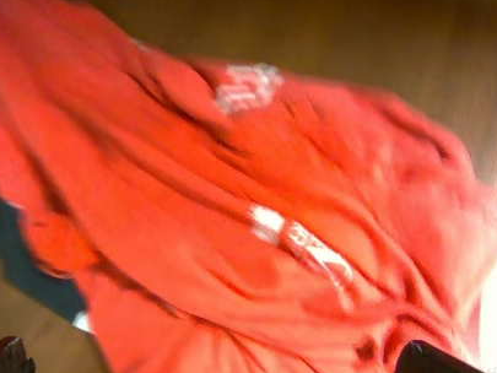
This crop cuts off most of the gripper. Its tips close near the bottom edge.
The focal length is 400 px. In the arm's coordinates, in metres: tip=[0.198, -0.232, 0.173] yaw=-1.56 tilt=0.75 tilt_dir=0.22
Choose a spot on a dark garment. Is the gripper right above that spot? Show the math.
Dark garment: pixel (53, 292)
Going straight down, the gripper lands at: (262, 345)
Offset right in the picture: about -0.154 m
Offset up in the picture: about 0.036 m
Picture right, in the arm's axes = (cos(yaw), sin(yaw)) = (cos(-1.56), sin(-1.56)) = (0.011, -1.000)
Picture up, in the arm's axes = (-sin(yaw), cos(yaw)) = (1.000, 0.011)
Move = offset right * picture right + offset up * picture up = -0.154 * (0.011, -1.000) + 0.036 * (1.000, 0.011) = (0.034, 0.154) m
Goal = tip + move = (0.198, -0.232) + (0.034, 0.154) = (0.232, -0.078) m
Distance to move = sqrt(0.034^2 + 0.154^2) = 0.158 m
Lined up (within 0.02 m)? 0.158 >= 0.02, so no
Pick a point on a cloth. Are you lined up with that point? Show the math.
Cloth: pixel (271, 225)
Going straight down, the gripper lands at: (262, 345)
Offset right in the picture: about 0.009 m
Offset up in the picture: about 0.078 m
Picture right, in the arm's axes = (cos(yaw), sin(yaw)) = (cos(-1.56), sin(-1.56)) = (0.011, -1.000)
Picture up, in the arm's axes = (-sin(yaw), cos(yaw)) = (1.000, 0.011)
Move = offset right * picture right + offset up * picture up = 0.009 * (0.011, -1.000) + 0.078 * (1.000, 0.011) = (0.078, -0.008) m
Goal = tip + move = (0.198, -0.232) + (0.078, -0.008) = (0.276, -0.240) m
Distance to move = sqrt(0.078^2 + (-0.008)^2) = 0.078 m
Lined up (within 0.02 m)? 0.078 >= 0.02, so no
